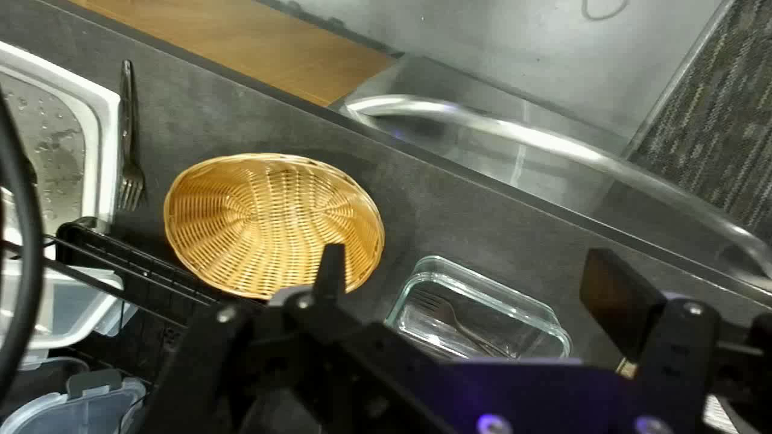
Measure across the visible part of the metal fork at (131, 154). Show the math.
Real span ≈ 14.4 cm
Opposite edges: (130, 211), (133, 88)
Apparent span = √((133 - 130)² + (211 - 88)²) = 123 px
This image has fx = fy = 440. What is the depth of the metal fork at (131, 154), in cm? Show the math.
Distance from the camera = focal length × real span / apparent span = 440 × 14.4 / 123 = 51.5 cm
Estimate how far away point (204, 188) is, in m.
0.46
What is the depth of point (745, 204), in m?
1.29
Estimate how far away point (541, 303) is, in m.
0.47
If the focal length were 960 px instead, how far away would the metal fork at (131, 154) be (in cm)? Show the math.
Distance from the camera = focal length × real span / apparent span = 960 × 14.4 / 123 = 112.4 cm
